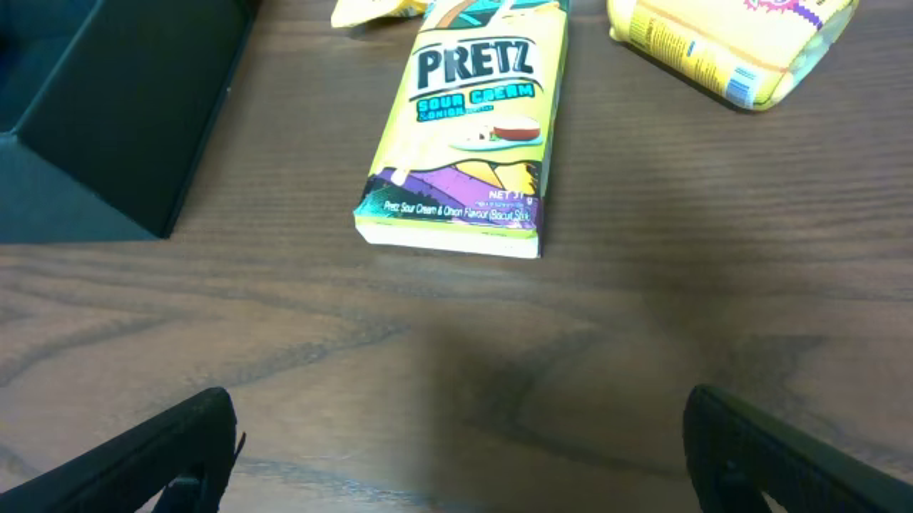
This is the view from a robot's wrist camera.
Which side of the yellow packet located at column 746, row 44 is the inner side, facing the yellow pack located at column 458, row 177, in the image, left or right?
(1) right
(2) left
=> 2
Pushing the yellow pack over toward the yellow packet located at column 746, row 44: right or left, camera view?
(1) left
(2) right
=> 2
